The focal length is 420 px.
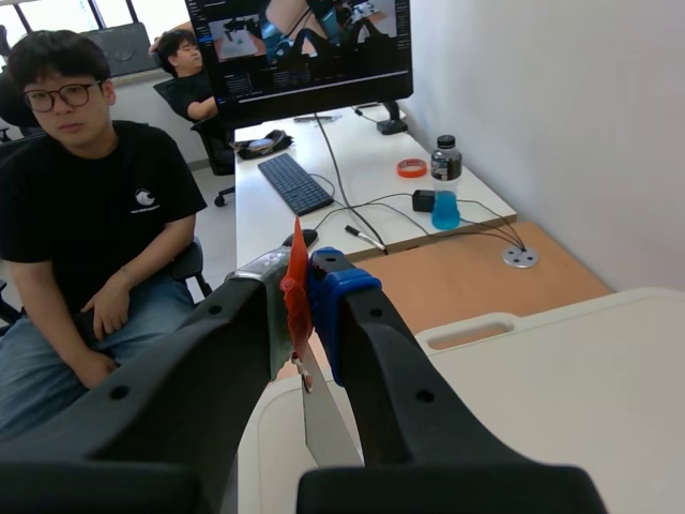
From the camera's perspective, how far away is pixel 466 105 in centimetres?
121.0

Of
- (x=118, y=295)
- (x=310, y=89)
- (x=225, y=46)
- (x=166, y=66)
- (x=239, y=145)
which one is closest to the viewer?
(x=118, y=295)

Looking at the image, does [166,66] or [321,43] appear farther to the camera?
[166,66]

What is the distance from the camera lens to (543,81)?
0.869 meters

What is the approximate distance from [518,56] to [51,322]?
4.153 ft

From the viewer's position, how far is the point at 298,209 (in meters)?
1.159

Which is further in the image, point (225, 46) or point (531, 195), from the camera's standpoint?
point (225, 46)

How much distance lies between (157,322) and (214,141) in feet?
5.419

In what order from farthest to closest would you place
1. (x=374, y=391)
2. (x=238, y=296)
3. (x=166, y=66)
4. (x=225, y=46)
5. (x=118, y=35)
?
1. (x=118, y=35)
2. (x=166, y=66)
3. (x=225, y=46)
4. (x=238, y=296)
5. (x=374, y=391)

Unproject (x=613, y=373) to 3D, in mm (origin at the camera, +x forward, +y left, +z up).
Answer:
(426, -273, -122)

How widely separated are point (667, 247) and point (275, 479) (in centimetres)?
68.6

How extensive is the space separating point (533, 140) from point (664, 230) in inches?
14.31

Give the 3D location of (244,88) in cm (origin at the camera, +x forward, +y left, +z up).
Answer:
(123.1, 30.7, 49.1)

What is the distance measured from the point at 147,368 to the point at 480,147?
4.037 ft

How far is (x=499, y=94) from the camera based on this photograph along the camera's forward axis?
3.407 feet

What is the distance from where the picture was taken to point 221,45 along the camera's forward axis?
1.165 metres

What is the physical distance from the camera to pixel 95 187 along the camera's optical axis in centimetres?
103.3

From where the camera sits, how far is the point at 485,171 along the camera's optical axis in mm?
1188

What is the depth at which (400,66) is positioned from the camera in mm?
1263

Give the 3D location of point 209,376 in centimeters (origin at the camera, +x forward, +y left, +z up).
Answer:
(8.1, 2.7, -2.4)

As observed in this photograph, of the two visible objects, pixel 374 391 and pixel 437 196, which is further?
pixel 437 196

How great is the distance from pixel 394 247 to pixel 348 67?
603mm

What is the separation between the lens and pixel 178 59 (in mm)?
2391
